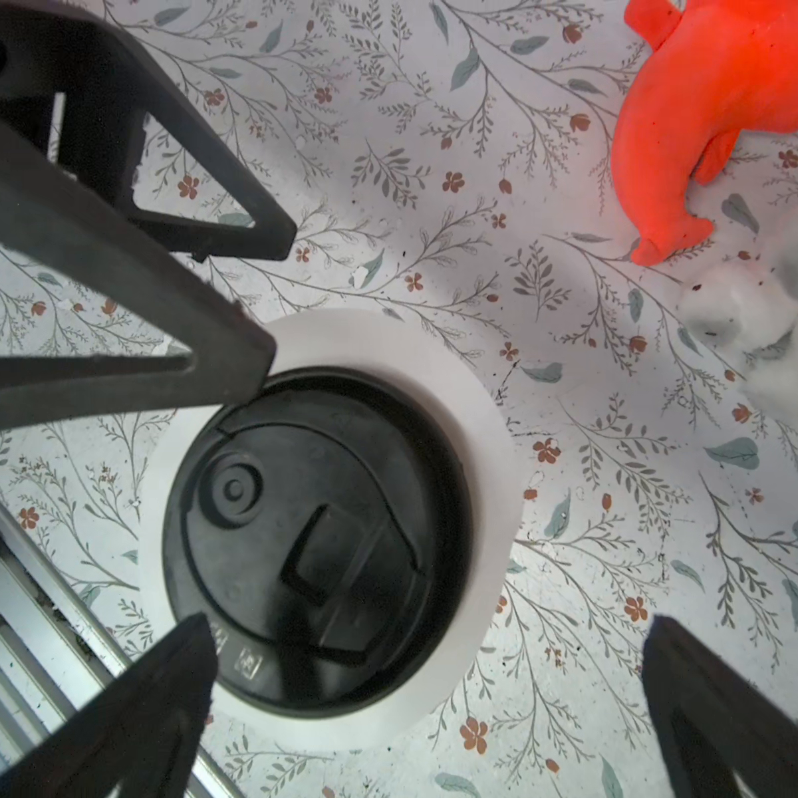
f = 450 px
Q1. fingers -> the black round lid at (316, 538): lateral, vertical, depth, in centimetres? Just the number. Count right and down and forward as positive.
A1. -3.1, -0.3, +2.6

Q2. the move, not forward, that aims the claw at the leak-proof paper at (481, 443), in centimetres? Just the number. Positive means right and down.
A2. +1.4, -1.5

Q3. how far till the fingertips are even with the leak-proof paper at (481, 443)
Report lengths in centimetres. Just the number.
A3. 5.1

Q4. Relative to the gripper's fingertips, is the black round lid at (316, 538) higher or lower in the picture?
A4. higher

